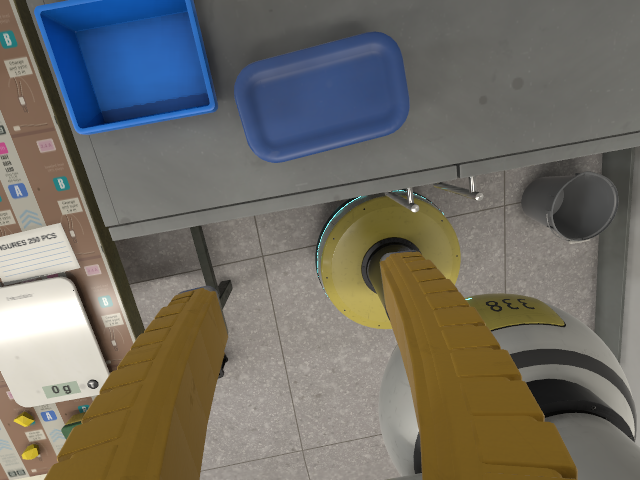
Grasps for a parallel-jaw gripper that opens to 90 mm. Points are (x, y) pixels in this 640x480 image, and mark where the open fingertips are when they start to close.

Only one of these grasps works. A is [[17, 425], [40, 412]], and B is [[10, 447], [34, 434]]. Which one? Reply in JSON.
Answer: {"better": "A", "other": "misses"}

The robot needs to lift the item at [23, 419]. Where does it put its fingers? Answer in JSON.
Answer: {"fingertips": [[16, 406], [37, 429]]}

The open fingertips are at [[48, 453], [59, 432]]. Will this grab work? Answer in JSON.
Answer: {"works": false, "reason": "misses"}

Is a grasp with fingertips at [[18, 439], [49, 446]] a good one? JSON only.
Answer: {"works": false, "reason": "slips"}

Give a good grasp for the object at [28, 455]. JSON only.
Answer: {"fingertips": [[26, 460], [39, 437]]}

